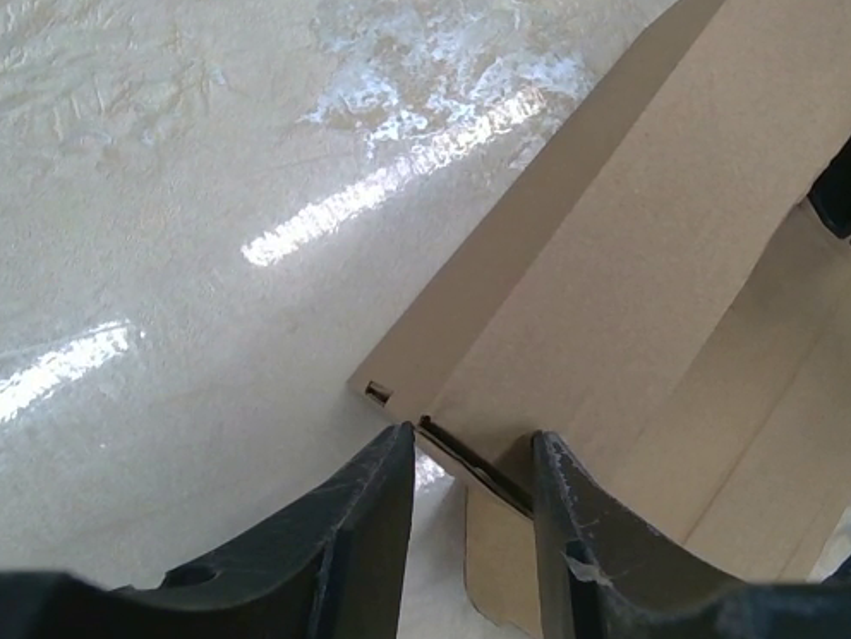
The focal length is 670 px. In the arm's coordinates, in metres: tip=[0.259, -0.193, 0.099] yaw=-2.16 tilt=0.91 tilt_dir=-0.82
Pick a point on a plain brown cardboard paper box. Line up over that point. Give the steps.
Plain brown cardboard paper box: pixel (579, 303)
Going straight down, the gripper lands at: (469, 439)
Gap right in the picture ≈ 0.026 m
Gap up in the picture ≈ 0.031 m
Picture right, in the arm's axes = (cos(yaw), sin(yaw)) = (cos(-2.16), sin(-2.16)) = (-0.556, -0.831)
Picture up, in the arm's axes = (-sin(yaw), cos(yaw)) = (0.831, -0.556)
Move = gap right × picture right + gap up × picture up = 0.026 × (-0.556, -0.831) + 0.031 × (0.831, -0.556) = (0.011, -0.039) m
New position = tip + move = (0.259, -0.193) + (0.011, -0.039) = (0.270, -0.232) m
Length of the move = √(0.011² + (-0.039)²) = 0.041 m
Already lined up (within 0.02 m)? 0.041 ≥ 0.02, so no
